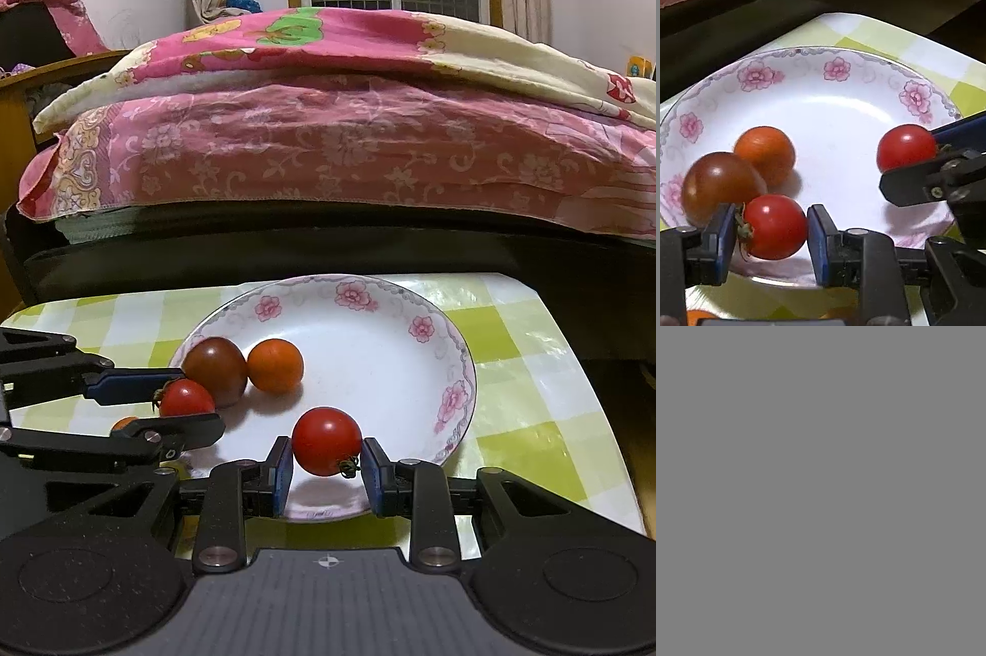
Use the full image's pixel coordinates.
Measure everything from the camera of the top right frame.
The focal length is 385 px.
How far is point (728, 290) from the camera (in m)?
0.180
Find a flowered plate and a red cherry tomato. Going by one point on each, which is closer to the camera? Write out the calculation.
Flowered plate: at (836, 95), depth ≈ 27.1 cm
Red cherry tomato: at (775, 226), depth ≈ 14.0 cm
Comparison: 14.0 < 27.1
Closer: red cherry tomato
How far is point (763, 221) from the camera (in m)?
0.141
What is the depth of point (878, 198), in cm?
20.8
